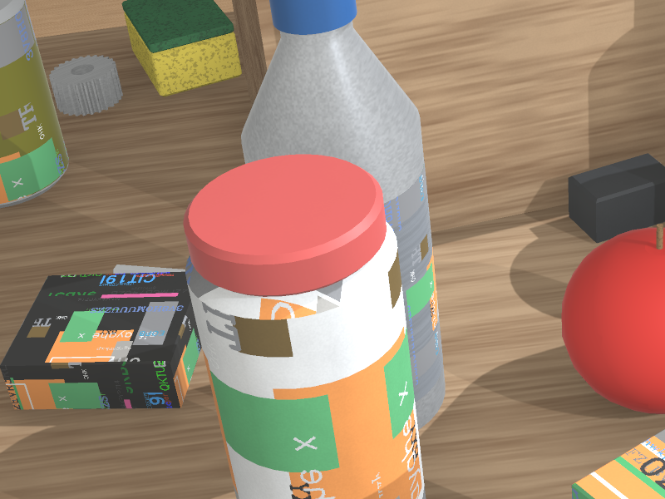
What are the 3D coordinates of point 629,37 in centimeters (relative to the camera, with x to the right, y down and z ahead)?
(14.2, -10.1, 59.6)

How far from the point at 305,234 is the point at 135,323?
20.4 centimetres

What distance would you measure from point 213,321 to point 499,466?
0.160m

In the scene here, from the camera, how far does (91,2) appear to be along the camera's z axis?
11.608ft

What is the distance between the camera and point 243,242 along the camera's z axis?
370 mm

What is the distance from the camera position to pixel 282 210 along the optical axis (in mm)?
383

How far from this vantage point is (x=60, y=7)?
3.536m

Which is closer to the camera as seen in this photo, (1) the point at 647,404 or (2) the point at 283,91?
(2) the point at 283,91

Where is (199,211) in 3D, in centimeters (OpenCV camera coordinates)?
(-4.1, -1.2, 38.8)

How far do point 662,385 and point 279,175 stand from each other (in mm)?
173

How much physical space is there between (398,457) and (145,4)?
504 millimetres

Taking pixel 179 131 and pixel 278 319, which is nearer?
pixel 278 319

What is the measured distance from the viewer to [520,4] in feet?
1.890

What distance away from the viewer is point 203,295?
1.257ft

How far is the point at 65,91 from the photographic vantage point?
78.8 cm

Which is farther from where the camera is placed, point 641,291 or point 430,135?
point 430,135

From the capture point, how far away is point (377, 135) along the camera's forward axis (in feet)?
1.443
